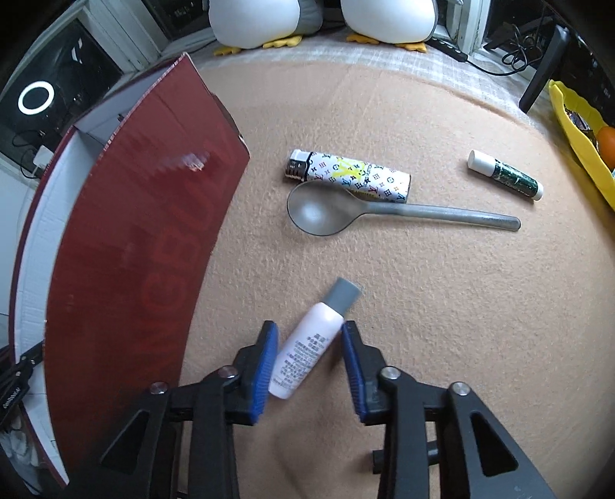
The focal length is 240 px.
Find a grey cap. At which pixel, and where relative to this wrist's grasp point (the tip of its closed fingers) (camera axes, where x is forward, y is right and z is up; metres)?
(342,296), offset (-0.005, 0.017, 0.021)

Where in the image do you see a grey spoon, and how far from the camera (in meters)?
[384,211], 0.137 meters

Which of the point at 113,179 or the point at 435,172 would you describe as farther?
the point at 435,172

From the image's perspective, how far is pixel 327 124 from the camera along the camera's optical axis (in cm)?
16.7

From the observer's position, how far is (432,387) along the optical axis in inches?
2.72

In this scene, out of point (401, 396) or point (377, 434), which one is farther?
point (377, 434)

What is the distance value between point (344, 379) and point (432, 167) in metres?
0.153

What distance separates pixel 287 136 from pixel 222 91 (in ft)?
0.448

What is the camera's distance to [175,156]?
0.322 feet

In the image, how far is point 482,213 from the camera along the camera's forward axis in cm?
12.7

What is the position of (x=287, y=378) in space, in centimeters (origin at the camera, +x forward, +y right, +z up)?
(11.3, -1.1, -5.7)

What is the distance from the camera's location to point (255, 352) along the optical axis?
9.3 cm

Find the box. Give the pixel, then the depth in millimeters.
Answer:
(127,245), 86 millimeters

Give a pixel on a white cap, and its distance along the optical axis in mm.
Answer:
[482,163], 124 mm

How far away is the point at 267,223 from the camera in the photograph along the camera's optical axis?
0.153 m

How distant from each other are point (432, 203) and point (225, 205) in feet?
0.462

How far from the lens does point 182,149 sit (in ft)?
0.330

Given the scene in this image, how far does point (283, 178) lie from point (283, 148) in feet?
0.098

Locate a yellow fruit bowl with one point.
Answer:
(577, 138)

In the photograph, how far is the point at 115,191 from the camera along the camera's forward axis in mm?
71

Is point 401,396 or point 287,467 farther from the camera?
point 287,467

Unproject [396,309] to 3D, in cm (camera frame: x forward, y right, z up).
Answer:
(12.7, 5.0, -2.4)

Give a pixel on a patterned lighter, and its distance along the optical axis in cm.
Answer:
(348, 176), 14.0 cm
